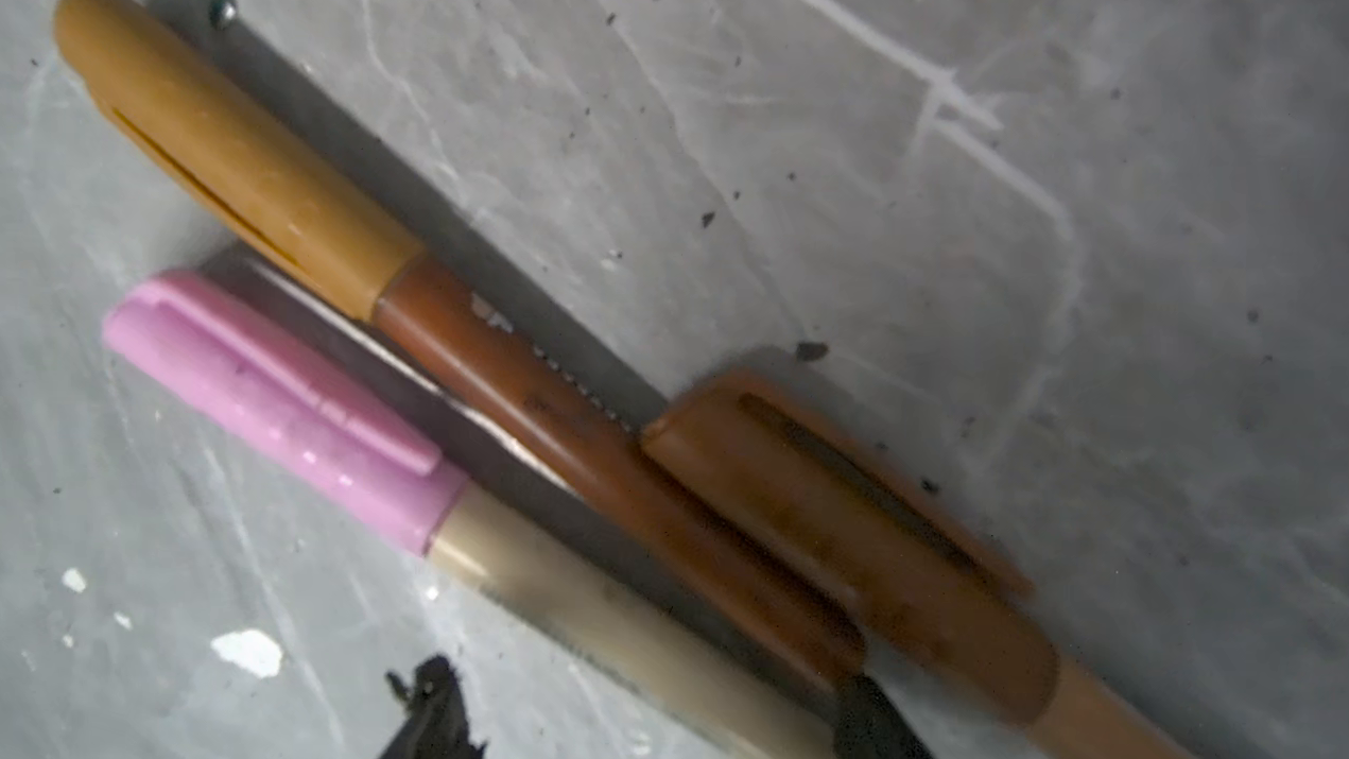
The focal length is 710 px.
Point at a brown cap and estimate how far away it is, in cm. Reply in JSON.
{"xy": [760, 453], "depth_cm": 9.2}
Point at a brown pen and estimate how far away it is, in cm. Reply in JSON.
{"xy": [286, 202], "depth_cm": 9.6}
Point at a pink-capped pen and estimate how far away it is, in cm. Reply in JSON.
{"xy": [187, 330], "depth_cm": 10.3}
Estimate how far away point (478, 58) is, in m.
0.099
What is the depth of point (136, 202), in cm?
11.3
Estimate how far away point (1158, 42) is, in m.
0.084
